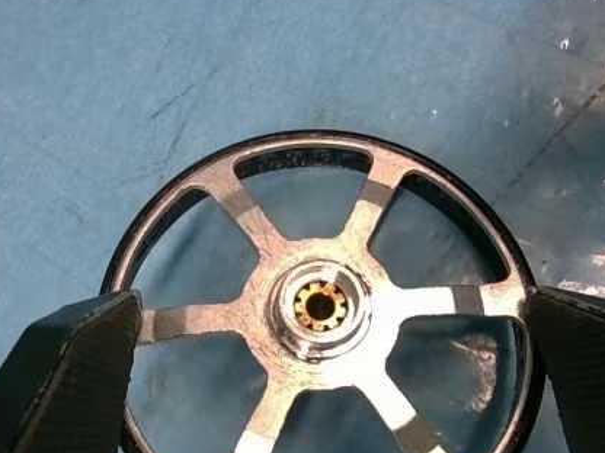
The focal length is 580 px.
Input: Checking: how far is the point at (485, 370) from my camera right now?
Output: 121mm
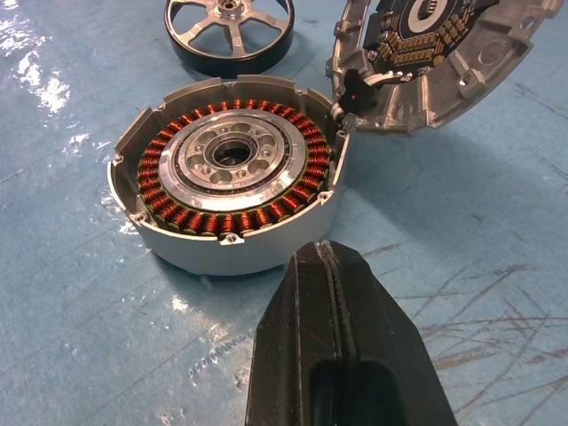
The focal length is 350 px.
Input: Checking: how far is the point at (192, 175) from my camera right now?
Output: 139mm
